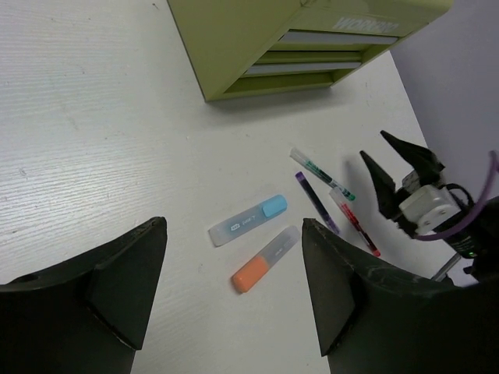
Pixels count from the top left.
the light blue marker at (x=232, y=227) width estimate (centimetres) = 2.4
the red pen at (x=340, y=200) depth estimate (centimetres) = 49.2
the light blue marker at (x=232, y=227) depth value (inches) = 14.1
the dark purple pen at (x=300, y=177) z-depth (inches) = 17.6
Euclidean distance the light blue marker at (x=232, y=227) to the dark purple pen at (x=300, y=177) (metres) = 0.146
